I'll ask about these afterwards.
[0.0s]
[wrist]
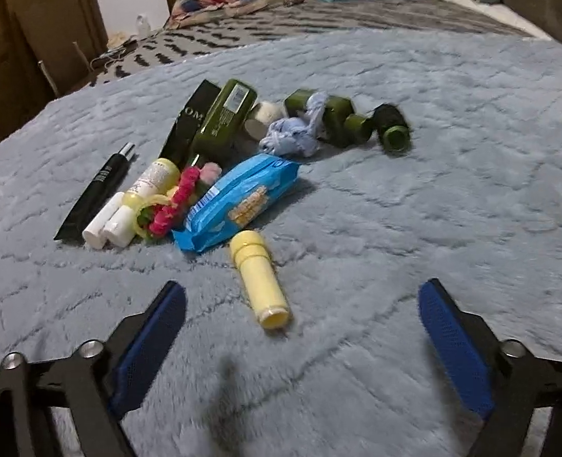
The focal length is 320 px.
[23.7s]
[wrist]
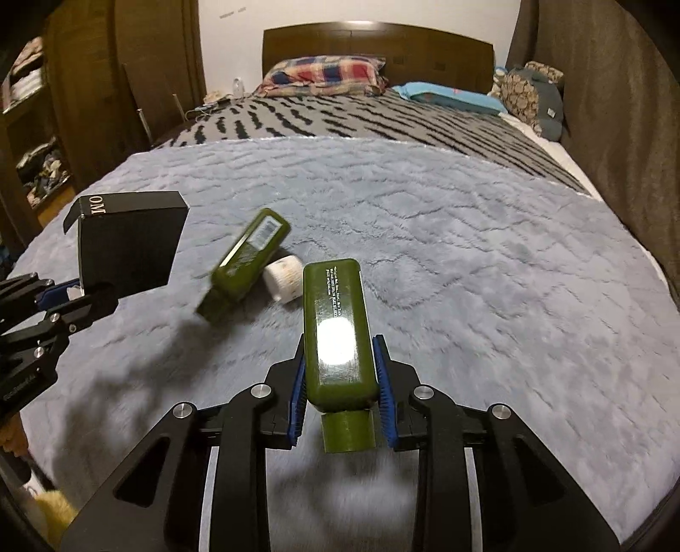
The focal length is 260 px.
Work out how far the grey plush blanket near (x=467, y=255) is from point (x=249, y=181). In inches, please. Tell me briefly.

approx 12.8 inches

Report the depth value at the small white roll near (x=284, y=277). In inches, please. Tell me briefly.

The small white roll near (x=284, y=277) sits about 7.7 inches away.

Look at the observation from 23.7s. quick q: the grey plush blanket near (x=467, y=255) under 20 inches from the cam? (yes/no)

Yes

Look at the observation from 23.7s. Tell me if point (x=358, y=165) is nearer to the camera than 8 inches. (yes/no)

No

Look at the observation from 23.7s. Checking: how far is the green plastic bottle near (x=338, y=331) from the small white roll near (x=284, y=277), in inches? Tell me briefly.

They're about 4.3 inches apart.

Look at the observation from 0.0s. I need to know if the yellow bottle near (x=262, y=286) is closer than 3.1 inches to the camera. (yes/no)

No

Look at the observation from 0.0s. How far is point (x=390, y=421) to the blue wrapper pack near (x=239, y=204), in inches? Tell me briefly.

Straight line: 5.7 inches.

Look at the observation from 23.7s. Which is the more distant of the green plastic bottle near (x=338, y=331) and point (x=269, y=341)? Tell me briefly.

point (x=269, y=341)

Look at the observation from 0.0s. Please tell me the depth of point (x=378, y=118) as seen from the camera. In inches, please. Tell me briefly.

The depth is 9.0 inches.

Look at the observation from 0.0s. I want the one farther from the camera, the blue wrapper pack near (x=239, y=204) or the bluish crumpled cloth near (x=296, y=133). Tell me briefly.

The bluish crumpled cloth lies farther out.

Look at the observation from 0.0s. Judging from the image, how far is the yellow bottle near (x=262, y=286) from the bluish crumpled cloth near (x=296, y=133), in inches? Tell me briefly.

Roughly 5.4 inches in a straight line.

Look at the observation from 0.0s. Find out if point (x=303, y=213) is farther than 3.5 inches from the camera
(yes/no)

Yes

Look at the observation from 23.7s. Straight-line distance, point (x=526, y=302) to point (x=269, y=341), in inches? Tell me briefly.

The distance is about 9.3 inches.

